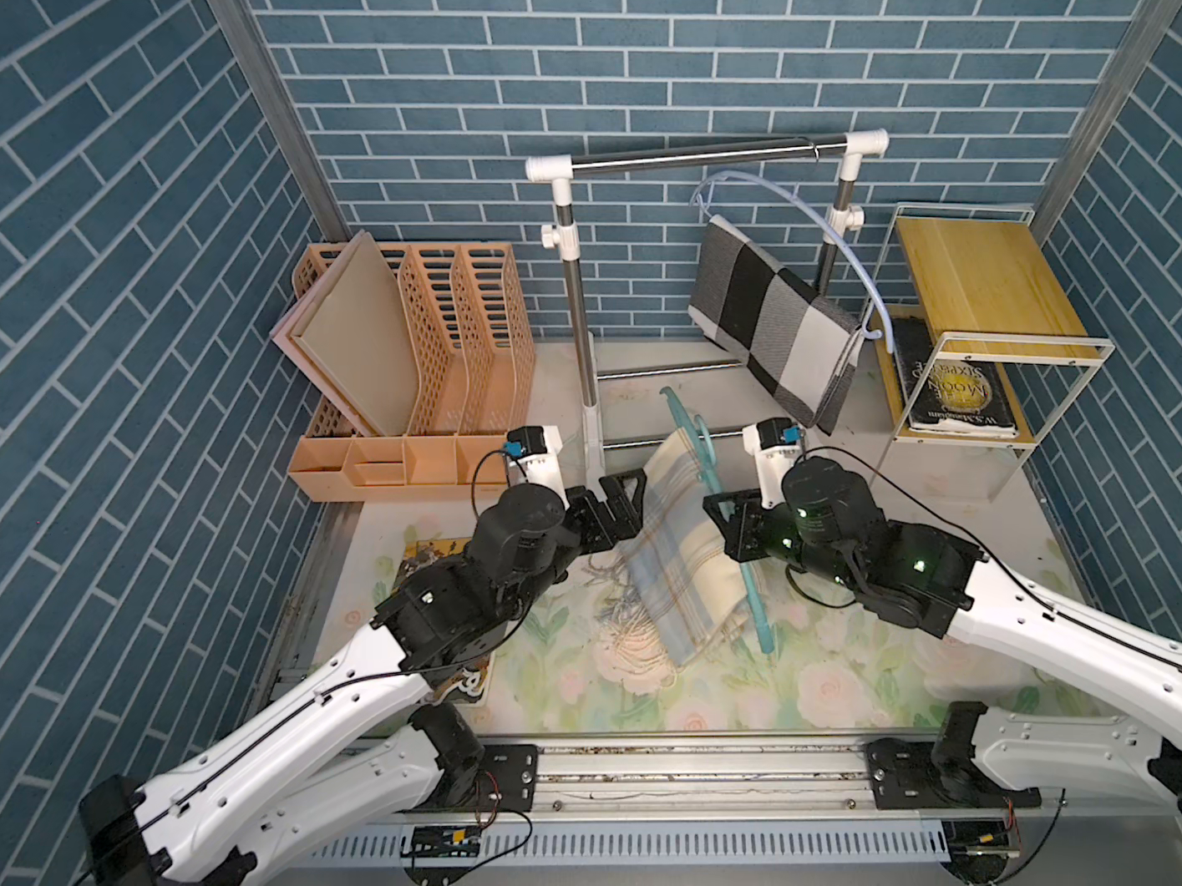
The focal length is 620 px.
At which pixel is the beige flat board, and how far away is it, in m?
(359, 346), 1.005 m
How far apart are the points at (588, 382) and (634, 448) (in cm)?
13.7
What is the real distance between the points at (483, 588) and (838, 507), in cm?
30.7
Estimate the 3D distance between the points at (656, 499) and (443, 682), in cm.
41.8
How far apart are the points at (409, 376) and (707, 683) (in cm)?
68.2
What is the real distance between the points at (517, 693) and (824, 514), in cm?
53.6
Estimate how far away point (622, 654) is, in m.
0.848
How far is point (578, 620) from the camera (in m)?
0.881
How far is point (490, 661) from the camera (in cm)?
83.0
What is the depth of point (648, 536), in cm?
88.5
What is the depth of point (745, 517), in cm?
61.3
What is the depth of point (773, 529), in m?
0.615
